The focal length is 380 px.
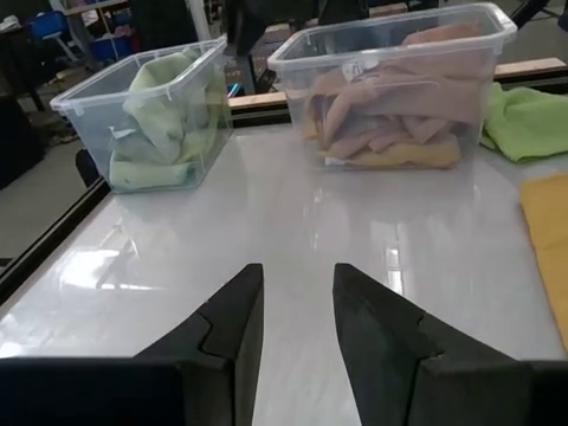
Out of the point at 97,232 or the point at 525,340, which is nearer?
the point at 525,340

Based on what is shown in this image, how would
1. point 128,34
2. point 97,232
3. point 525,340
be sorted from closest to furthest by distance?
point 525,340 < point 97,232 < point 128,34

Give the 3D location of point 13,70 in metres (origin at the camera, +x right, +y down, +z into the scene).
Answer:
(-2.609, -1.375, 3.563)

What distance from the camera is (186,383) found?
0.034 m

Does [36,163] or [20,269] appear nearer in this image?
[20,269]

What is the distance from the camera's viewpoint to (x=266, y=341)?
1.005 feet

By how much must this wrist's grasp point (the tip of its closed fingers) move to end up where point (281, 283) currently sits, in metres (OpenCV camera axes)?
(-0.009, 0.045, 0.248)

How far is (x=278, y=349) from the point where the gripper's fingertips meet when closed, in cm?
20.8

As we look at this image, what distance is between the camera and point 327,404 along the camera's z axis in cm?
25.7

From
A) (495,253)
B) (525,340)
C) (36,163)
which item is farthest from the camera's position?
(36,163)

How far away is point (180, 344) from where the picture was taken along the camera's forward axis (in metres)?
0.060

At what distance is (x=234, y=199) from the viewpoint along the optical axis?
1.626 feet

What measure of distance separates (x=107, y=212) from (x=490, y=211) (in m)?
0.477

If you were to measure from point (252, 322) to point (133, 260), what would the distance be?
0.392 meters

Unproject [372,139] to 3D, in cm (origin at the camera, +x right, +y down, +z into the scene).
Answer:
(10.6, -8.9, 47.0)

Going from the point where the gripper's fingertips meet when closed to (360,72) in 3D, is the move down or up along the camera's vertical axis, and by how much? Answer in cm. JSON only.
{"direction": "up", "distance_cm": 17.1}

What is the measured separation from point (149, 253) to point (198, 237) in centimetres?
5.8

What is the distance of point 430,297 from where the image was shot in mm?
316

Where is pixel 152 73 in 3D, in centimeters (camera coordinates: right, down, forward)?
(-19.6, -20.6, 56.0)

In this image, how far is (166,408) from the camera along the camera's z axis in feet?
0.114

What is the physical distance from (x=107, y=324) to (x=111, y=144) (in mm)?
261

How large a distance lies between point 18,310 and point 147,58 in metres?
0.446

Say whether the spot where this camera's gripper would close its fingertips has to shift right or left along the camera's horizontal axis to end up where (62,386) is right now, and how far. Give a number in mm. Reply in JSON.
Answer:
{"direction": "left", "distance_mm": 25}

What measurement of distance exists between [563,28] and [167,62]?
9.247ft

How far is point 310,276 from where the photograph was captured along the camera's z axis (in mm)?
359

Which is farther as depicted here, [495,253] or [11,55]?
[11,55]

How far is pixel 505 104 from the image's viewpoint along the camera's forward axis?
1.671 ft
